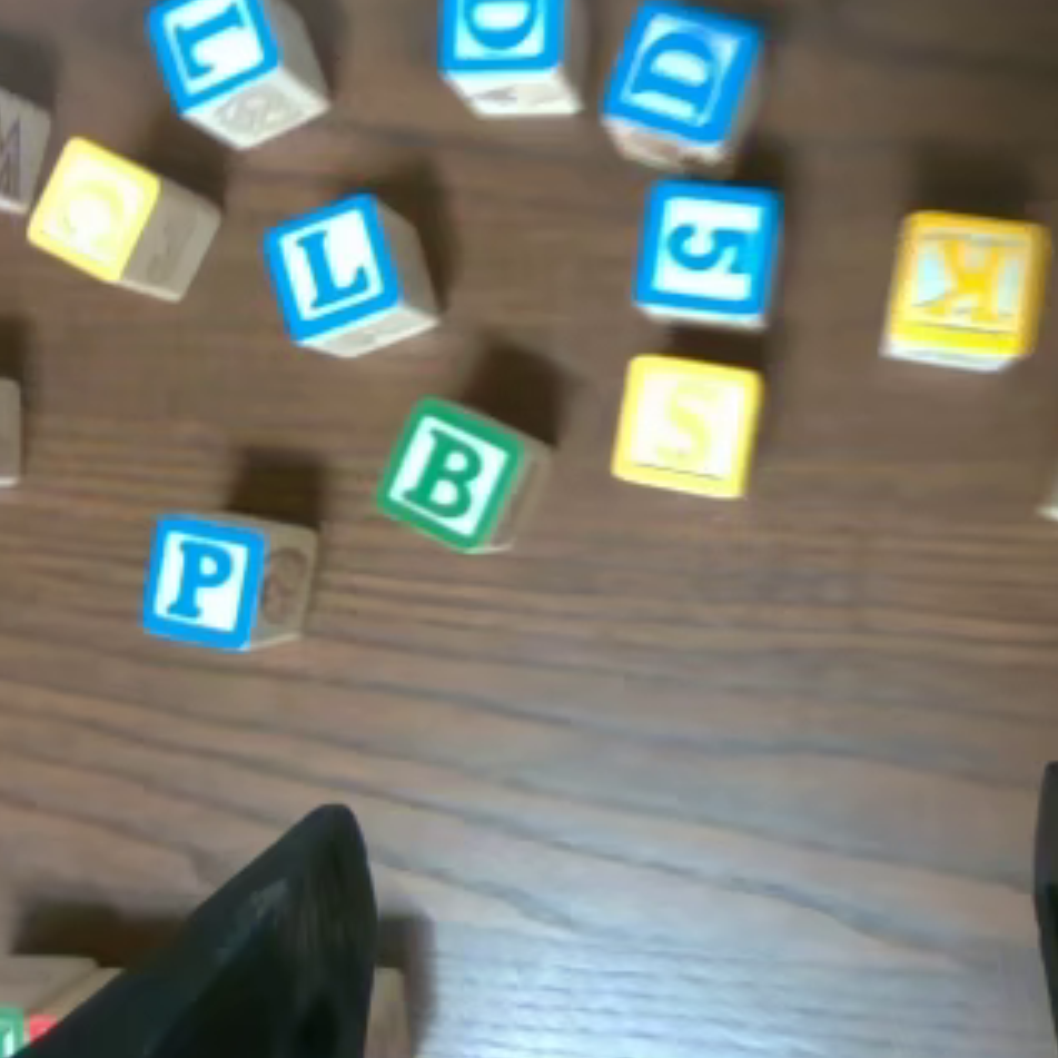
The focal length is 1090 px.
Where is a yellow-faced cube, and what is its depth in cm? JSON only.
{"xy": [689, 415], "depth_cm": 25.5}
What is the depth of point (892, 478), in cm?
27.7
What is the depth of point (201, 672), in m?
0.303
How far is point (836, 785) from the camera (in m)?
0.277
